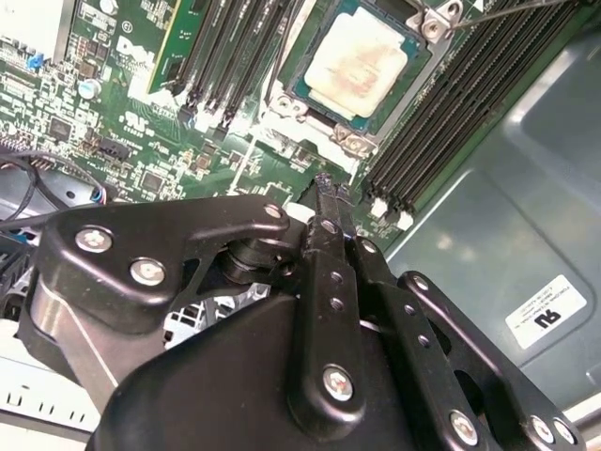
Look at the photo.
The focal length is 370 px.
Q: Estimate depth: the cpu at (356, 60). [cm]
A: The camera is separated from the cpu at (356, 60) by 18.9 cm.
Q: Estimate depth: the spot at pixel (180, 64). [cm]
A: The camera is separated from the spot at pixel (180, 64) by 18.5 cm.
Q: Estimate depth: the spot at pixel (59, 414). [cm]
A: The camera is separated from the spot at pixel (59, 414) by 23.9 cm.
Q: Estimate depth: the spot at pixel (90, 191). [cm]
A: The camera is separated from the spot at pixel (90, 191) by 25.3 cm.
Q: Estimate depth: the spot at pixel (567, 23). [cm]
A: The camera is separated from the spot at pixel (567, 23) by 18.5 cm.
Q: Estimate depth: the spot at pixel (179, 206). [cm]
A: The camera is separated from the spot at pixel (179, 206) by 9.4 cm.
